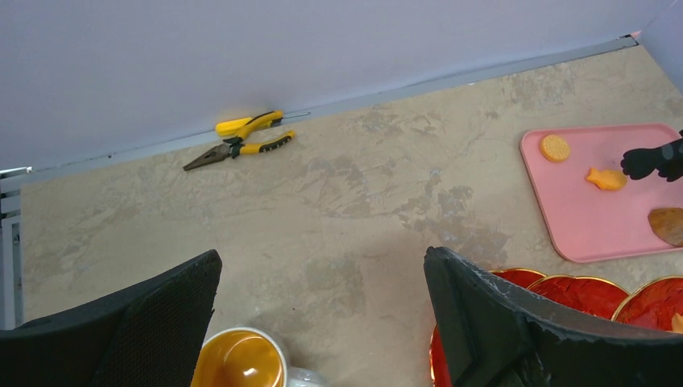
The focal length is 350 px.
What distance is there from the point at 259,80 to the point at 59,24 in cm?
21.6

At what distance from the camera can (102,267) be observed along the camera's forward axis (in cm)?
42.7

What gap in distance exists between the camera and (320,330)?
431 mm

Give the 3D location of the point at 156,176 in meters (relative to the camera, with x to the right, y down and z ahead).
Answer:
(-0.264, -0.029, 0.478)

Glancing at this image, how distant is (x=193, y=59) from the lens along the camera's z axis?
1.358 ft

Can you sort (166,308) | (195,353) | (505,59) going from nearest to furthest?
(166,308), (195,353), (505,59)

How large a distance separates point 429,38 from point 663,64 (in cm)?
55.2

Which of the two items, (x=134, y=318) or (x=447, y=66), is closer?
(x=134, y=318)

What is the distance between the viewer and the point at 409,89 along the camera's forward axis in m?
0.581

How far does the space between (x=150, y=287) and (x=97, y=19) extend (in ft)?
1.204

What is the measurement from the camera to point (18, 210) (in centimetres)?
45.0

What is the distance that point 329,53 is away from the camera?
481mm

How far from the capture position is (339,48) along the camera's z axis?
1.575 ft

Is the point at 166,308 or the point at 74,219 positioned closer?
the point at 166,308

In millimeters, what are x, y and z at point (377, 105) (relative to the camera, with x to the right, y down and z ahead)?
(50, -149, 565)

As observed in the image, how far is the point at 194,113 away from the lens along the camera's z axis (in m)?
0.490

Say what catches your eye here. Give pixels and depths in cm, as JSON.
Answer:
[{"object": "mug", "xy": [238, 359], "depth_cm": 39.6}, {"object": "brown pastry", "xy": [666, 226], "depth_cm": 52.9}]

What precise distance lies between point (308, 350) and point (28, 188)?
1.394 feet
